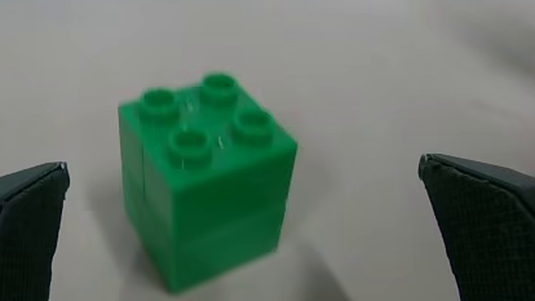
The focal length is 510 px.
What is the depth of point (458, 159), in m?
0.095
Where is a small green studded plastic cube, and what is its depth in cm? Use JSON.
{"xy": [207, 178], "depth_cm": 10.2}
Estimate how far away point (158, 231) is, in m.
0.115
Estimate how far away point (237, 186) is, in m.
0.107
